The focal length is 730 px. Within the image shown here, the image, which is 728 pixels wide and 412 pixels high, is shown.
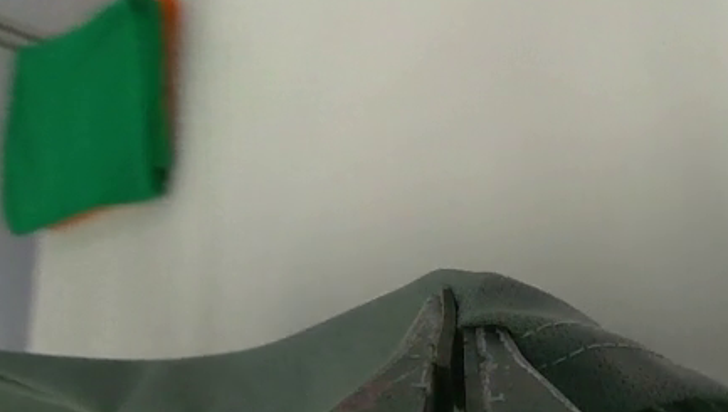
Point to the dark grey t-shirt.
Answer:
(103, 389)

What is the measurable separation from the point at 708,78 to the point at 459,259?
200mm

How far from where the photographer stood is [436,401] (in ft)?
0.306

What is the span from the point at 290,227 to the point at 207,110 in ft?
0.604

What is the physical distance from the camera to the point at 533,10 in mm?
499

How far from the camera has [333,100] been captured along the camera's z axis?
0.620m

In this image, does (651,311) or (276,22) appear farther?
(276,22)

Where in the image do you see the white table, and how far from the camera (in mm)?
[611, 51], 451 mm

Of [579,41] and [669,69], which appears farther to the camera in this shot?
[579,41]

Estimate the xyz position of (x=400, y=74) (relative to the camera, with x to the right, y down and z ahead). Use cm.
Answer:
(3.1, -10.3, 57.3)

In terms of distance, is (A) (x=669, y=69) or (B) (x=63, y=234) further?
(B) (x=63, y=234)

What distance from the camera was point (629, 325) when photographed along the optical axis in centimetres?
40.5

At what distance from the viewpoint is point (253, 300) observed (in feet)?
2.074

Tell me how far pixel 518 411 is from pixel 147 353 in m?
0.678

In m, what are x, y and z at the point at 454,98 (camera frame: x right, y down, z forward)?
(0.068, -0.079, 0.531)

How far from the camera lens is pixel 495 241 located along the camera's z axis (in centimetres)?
48.0

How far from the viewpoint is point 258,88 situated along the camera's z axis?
691 millimetres

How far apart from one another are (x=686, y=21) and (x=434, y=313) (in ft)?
1.212

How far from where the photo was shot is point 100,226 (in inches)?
32.56
